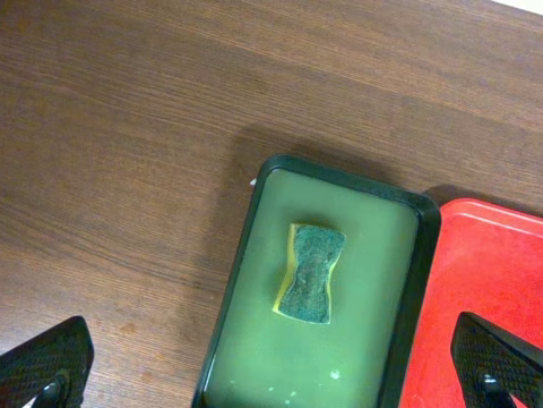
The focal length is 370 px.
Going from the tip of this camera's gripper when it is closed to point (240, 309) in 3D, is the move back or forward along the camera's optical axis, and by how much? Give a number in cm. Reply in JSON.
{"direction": "forward", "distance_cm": 28.2}

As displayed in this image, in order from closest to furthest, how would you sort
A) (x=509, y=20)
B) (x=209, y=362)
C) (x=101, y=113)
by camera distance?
1. (x=209, y=362)
2. (x=101, y=113)
3. (x=509, y=20)

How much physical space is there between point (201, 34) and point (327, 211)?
0.246 meters

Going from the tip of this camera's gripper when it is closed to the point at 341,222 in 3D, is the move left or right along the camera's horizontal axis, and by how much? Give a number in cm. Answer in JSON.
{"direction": "right", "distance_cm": 7.4}

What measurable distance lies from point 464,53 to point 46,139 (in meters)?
0.485

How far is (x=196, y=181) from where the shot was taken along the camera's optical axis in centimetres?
39.6

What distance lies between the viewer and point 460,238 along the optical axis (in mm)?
399

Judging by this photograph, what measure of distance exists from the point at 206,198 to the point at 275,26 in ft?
0.706

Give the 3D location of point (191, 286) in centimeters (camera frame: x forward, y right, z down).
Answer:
(38.1, -8.3, 8.5)

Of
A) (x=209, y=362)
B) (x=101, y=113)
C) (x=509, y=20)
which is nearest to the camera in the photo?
(x=209, y=362)

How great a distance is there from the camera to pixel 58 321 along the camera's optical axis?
0.370 metres

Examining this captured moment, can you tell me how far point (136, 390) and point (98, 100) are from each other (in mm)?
306

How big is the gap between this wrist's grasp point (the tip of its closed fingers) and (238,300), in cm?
29.2

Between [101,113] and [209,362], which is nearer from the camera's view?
[209,362]

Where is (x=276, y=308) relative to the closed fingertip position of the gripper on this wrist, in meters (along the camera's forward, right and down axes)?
(0.266, 0.005, 0.069)

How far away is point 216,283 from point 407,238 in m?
0.209

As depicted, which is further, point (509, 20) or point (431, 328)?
point (509, 20)

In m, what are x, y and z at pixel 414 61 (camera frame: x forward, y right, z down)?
(0.427, 0.168, -0.166)

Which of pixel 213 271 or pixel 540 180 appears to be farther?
pixel 540 180

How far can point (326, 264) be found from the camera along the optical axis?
36.8 centimetres

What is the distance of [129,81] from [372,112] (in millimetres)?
274

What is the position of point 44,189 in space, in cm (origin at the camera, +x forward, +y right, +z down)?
(38.6, -23.9, -1.5)

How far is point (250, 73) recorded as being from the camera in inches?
16.35

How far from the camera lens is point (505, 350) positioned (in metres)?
0.074

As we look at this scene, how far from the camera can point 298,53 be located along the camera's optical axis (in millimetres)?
421

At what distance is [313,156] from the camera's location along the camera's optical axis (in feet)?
1.331

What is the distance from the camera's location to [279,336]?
376mm
